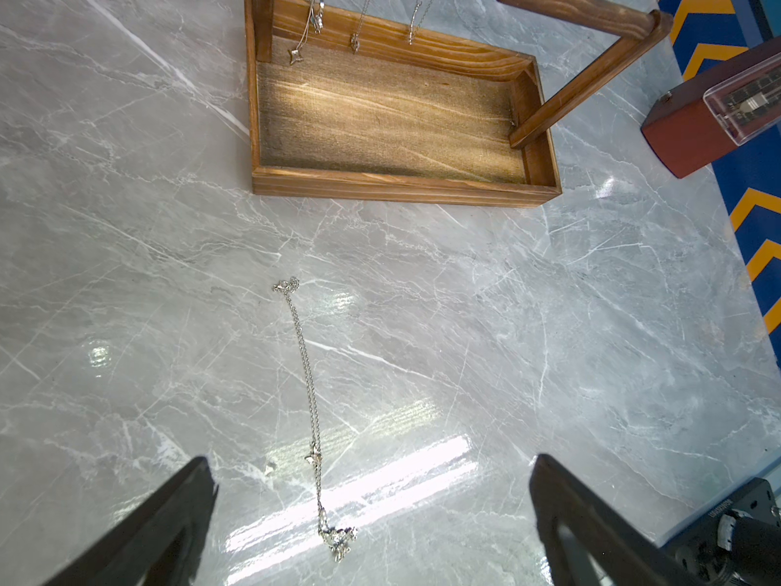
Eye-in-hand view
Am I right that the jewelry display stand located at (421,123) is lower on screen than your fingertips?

no

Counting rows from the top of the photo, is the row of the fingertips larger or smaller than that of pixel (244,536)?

smaller

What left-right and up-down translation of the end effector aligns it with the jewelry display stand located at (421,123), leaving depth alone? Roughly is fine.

right by 2 inches and up by 3 inches

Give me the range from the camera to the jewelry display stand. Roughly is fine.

13 inches

